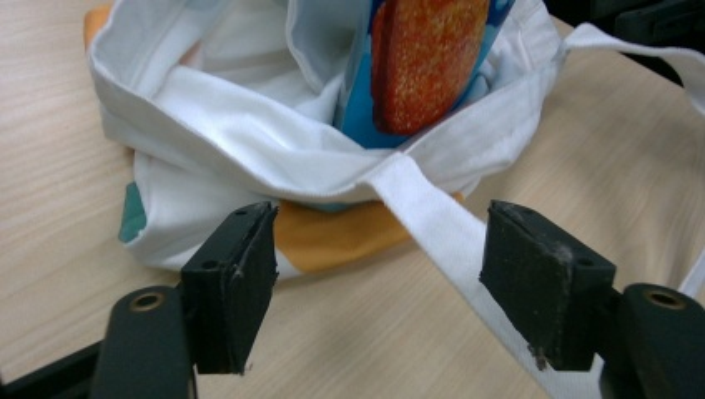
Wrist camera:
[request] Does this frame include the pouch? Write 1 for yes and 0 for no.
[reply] 1
